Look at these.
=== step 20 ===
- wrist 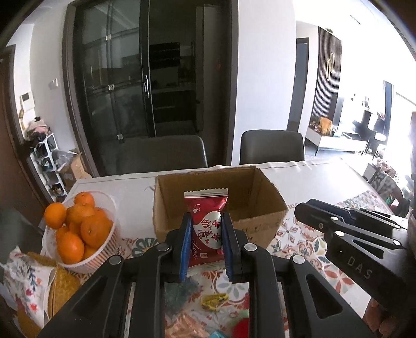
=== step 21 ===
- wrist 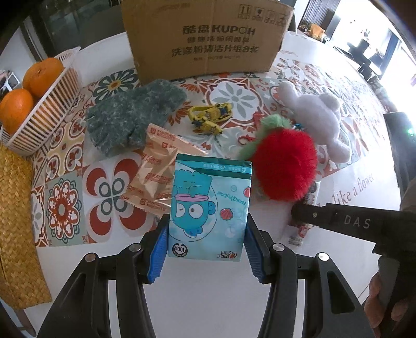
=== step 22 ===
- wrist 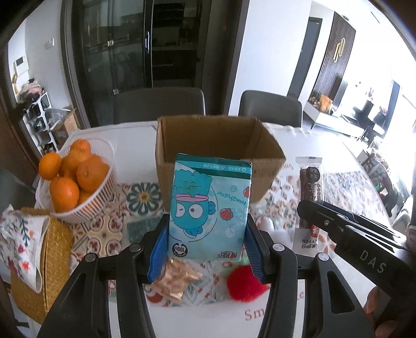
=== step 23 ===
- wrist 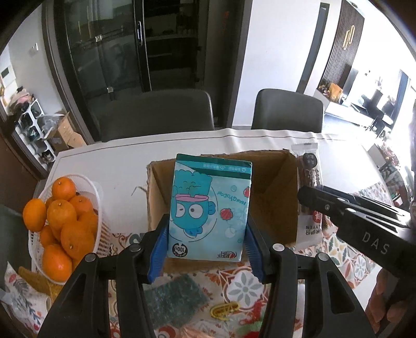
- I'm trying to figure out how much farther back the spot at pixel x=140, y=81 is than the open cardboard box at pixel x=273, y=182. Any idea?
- 0.76 m
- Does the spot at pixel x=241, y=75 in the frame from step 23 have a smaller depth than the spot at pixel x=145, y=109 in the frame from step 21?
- No
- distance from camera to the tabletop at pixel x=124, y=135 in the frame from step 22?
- 0.51 m
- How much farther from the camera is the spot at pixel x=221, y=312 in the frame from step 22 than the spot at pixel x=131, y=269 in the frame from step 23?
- 0.16 m
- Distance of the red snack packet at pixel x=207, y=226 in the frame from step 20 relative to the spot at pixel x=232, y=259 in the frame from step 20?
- 0.04 m
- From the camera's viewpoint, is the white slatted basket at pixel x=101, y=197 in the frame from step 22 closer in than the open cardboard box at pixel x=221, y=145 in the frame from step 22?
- Yes
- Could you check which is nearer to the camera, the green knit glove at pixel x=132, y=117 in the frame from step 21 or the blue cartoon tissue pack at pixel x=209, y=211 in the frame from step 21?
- The blue cartoon tissue pack
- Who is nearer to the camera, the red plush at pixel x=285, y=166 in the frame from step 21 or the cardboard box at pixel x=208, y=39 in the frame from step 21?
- The red plush
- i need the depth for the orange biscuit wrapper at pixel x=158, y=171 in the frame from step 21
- 0.14 m
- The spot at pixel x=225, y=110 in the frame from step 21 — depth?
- 0.18 m
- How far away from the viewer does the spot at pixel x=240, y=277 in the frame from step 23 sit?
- 0.26 m
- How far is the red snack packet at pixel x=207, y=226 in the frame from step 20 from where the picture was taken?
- 0.11 m
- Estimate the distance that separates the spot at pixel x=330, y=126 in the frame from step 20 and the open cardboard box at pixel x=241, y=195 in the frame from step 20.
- 2.70 m
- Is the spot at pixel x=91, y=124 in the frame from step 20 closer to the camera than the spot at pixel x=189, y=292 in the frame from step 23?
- No
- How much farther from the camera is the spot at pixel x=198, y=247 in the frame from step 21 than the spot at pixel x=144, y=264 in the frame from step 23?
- 0.03 m
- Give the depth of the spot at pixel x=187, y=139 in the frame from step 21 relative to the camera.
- 0.19 m
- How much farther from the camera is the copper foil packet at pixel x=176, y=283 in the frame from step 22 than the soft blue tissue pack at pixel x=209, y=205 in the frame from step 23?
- 0.13 m
